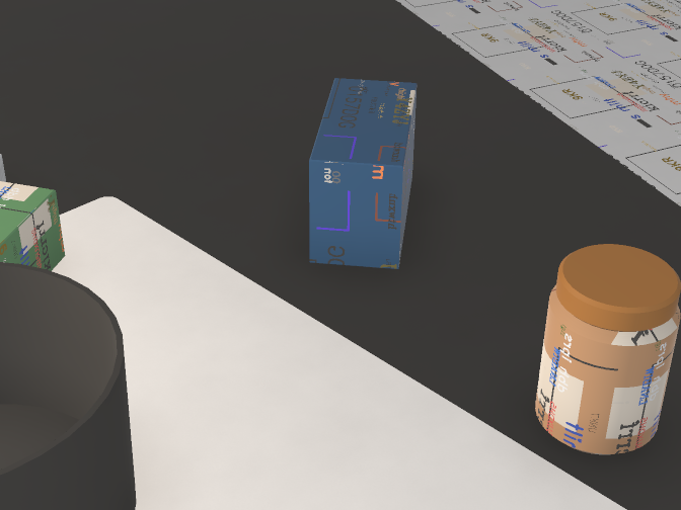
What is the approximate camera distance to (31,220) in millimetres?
717

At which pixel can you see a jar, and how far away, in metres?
(608, 348), 0.567 metres

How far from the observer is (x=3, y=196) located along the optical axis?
732 millimetres

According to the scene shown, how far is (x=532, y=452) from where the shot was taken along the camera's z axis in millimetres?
613

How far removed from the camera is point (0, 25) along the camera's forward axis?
110.6 cm

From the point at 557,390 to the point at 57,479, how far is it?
260mm

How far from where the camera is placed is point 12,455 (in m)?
0.60

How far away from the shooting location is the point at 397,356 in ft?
2.24

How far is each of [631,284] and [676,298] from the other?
0.02 meters

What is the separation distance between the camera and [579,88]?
2513 millimetres

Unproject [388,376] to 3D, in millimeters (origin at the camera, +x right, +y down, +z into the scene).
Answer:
(28, 71, 666)

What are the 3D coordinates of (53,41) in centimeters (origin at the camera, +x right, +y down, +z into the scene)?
(-26.7, -19.9, 107.4)

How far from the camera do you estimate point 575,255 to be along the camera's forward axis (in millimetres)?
596

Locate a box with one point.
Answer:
[362,173]

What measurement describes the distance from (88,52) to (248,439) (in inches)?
21.69
